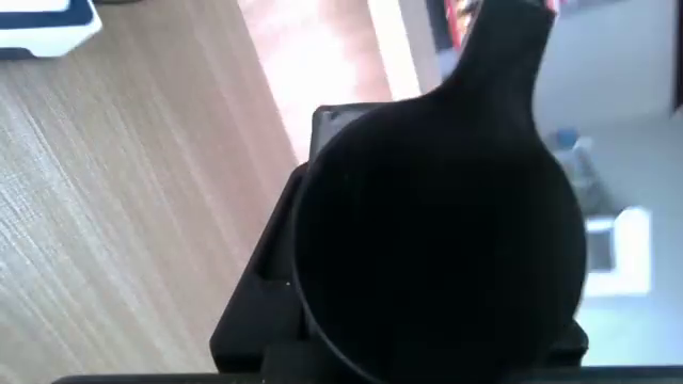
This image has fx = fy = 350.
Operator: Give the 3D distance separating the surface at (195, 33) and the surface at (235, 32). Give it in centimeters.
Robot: Roughly 8.3cm
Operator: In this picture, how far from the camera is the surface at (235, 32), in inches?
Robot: Roughly 20.1in
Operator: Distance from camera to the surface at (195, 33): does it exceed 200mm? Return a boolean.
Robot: True
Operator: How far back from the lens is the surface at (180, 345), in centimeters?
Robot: Roughly 37.0cm
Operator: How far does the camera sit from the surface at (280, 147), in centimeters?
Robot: Roughly 58.1cm
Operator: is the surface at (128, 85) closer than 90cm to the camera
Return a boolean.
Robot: True
